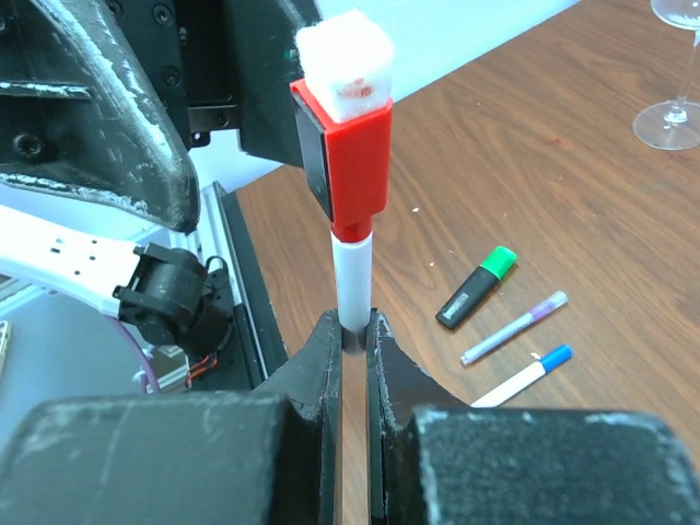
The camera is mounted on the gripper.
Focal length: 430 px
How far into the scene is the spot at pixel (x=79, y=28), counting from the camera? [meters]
The camera is 0.078 meters from the spot at pixel (x=79, y=28).
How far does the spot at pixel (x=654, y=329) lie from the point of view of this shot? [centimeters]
That's 37.9 centimeters.
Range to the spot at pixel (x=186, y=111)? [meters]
Approximately 0.150 meters.
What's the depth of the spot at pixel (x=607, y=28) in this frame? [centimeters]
It's roughly 61.8 centimeters from the lens.
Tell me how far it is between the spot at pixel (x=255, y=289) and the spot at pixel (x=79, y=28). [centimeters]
About 49.6 centimeters apart.
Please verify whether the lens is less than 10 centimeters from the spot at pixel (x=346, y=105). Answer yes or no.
Yes.
